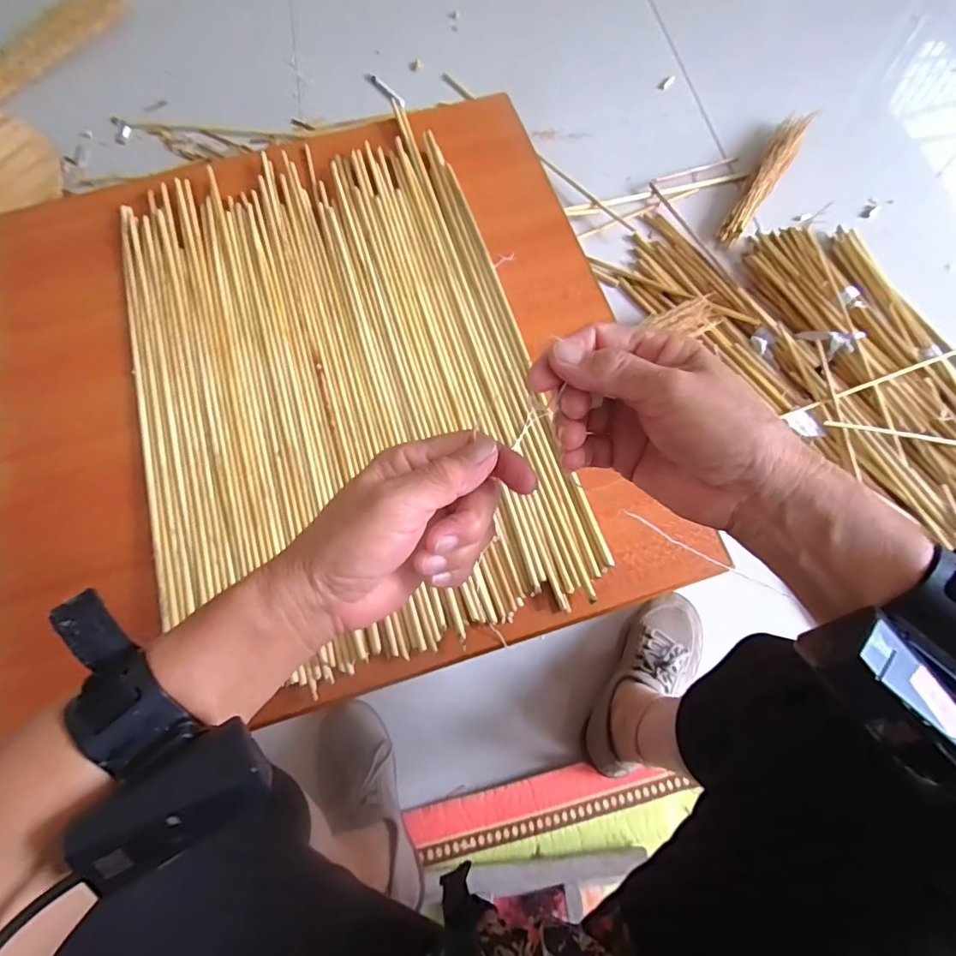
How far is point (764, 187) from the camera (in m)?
0.908
